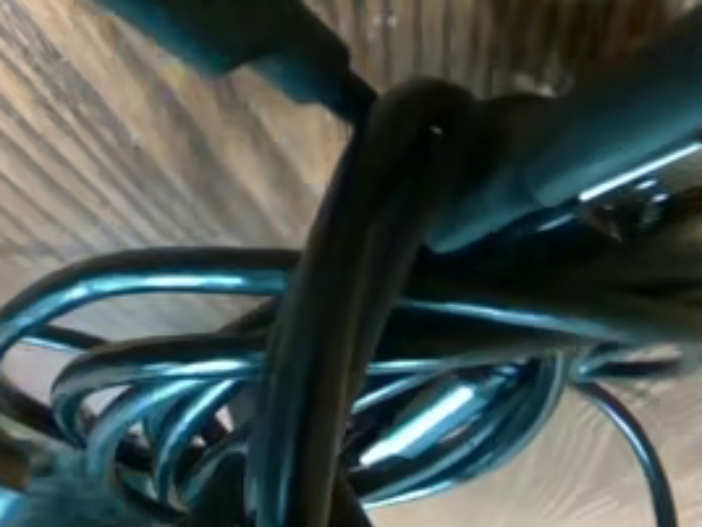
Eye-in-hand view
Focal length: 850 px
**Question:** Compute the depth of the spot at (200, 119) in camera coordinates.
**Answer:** About 12.1 cm.

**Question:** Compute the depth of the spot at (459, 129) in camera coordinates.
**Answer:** About 8.6 cm.

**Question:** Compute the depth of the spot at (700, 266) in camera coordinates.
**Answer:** About 10.3 cm.

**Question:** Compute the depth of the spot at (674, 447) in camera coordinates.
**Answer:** About 29.0 cm.

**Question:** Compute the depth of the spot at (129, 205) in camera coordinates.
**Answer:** About 15.3 cm.

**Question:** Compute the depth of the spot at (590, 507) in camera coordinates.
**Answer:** About 46.1 cm.

